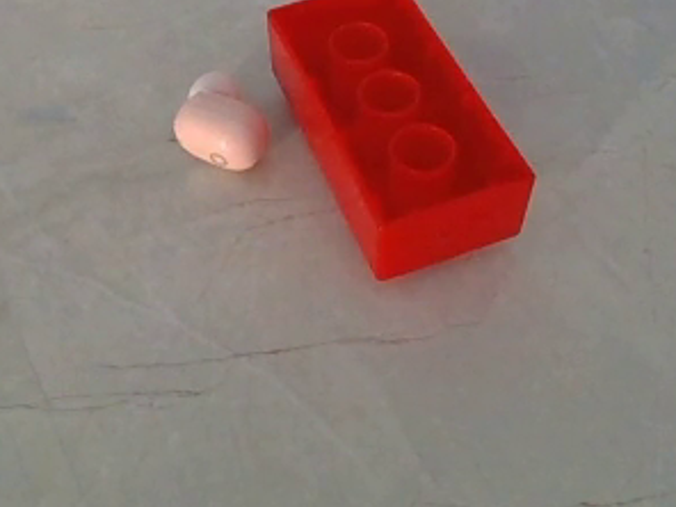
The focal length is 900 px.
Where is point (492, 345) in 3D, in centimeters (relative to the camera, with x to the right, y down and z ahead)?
(2.9, 1.7, 17.9)

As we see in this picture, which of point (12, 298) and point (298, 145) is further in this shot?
point (298, 145)

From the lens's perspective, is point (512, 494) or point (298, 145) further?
point (298, 145)

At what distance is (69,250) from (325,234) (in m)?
0.055

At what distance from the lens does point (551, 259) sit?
0.620 feet

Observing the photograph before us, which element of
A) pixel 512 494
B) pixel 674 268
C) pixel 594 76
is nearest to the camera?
pixel 512 494

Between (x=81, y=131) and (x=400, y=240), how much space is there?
0.279 ft

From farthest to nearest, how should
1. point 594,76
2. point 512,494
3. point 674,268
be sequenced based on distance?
point 594,76 > point 674,268 > point 512,494

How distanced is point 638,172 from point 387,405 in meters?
0.078

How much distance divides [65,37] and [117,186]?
0.174 ft

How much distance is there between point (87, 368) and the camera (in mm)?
175

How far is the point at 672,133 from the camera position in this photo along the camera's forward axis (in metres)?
0.207

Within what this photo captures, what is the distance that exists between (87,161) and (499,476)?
11.1cm

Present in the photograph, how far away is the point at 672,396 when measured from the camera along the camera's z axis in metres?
0.174

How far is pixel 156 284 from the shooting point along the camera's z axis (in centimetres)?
18.5

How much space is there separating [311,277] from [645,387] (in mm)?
66

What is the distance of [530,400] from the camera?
6.80 inches

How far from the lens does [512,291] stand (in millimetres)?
185

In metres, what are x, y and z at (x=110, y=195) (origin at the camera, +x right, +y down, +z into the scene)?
(-0.051, -0.013, 0.198)

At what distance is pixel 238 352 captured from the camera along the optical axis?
0.582ft

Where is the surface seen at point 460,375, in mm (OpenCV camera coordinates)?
(22, 23, 175)

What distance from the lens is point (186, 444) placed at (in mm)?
167
